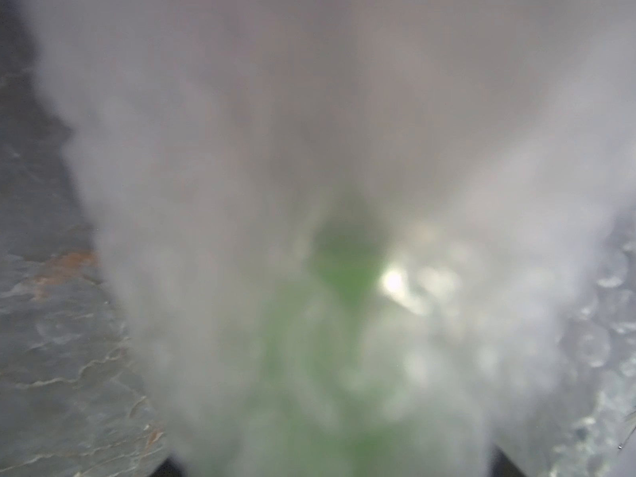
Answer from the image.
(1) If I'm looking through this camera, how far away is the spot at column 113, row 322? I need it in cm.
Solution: approx. 10.5 cm
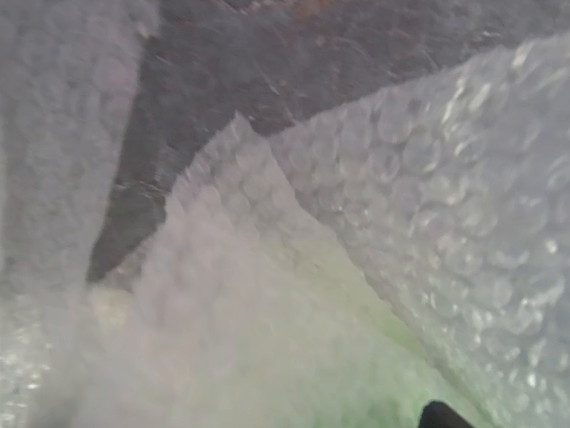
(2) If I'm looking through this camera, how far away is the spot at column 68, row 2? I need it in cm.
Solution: approx. 9.6 cm
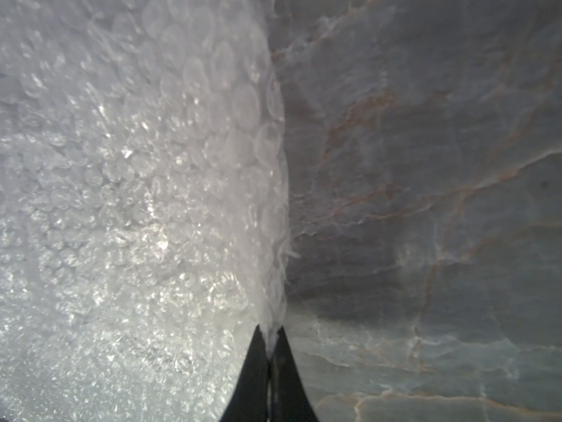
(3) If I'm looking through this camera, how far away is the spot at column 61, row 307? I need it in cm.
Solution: approx. 13.5 cm
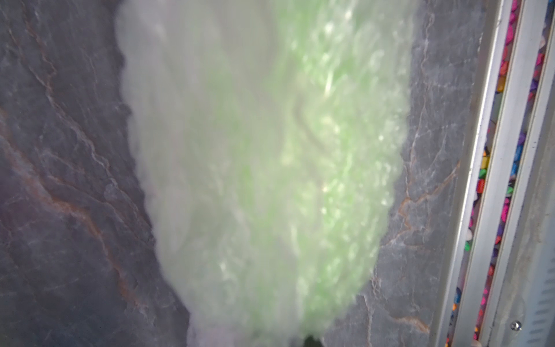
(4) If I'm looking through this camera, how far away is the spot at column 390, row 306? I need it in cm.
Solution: approx. 16.4 cm
